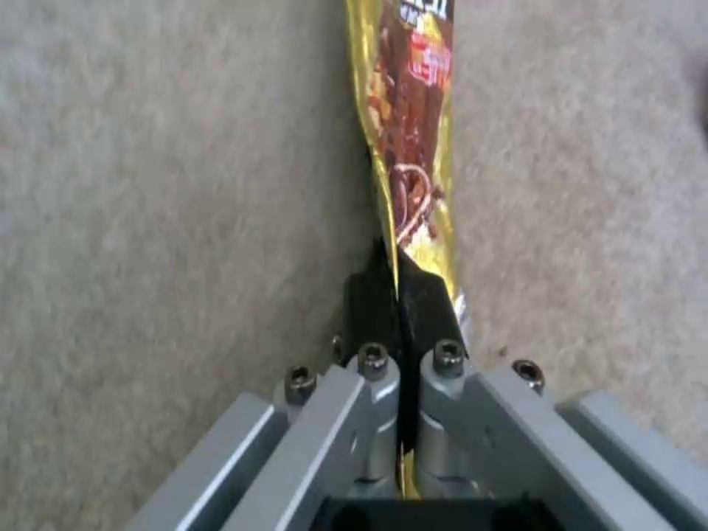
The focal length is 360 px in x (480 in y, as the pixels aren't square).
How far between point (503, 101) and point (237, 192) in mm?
145

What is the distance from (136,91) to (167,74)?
0.01 m

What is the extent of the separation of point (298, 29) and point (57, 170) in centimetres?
9.6

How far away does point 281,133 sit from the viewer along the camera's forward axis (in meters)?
0.14

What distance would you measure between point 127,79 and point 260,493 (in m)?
0.12

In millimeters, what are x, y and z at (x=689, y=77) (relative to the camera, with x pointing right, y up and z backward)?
(267, 114, -285)

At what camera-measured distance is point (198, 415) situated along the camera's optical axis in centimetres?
10.4

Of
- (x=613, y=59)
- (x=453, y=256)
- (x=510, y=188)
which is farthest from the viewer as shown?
(x=613, y=59)

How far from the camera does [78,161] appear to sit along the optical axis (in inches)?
4.32

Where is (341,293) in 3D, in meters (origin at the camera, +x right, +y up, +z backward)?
(-0.005, -0.007, -0.130)

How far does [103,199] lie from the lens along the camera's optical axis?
0.11 m

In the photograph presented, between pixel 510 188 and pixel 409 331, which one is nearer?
pixel 409 331

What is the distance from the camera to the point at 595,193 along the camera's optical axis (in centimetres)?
20.0

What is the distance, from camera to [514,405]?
2.78 inches

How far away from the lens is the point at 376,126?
0.438 feet

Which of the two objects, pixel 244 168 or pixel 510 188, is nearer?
pixel 244 168

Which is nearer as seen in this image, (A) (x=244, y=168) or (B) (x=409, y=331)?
(B) (x=409, y=331)

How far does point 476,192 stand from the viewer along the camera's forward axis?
0.17 metres

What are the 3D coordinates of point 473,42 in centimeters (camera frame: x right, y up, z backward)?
(6.5, 9.2, -19.4)

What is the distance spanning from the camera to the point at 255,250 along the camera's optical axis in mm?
122

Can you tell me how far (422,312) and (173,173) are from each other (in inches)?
3.48

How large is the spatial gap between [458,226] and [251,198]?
0.09 m

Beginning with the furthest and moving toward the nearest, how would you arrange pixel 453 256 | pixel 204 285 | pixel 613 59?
pixel 613 59 → pixel 453 256 → pixel 204 285
